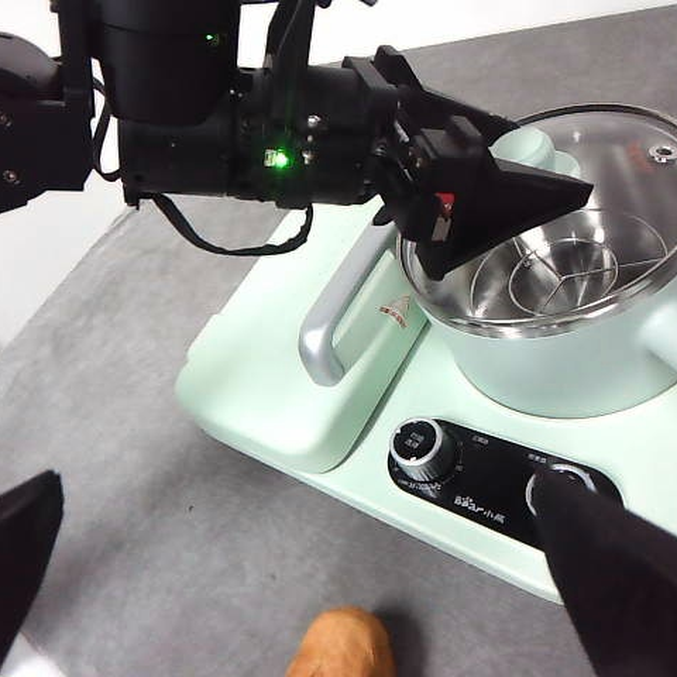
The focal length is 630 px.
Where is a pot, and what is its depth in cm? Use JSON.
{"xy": [587, 313], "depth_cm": 29.1}
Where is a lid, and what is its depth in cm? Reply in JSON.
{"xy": [584, 264], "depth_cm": 35.1}
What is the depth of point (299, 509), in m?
0.474
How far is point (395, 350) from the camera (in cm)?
42.6
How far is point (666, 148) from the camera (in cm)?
31.7
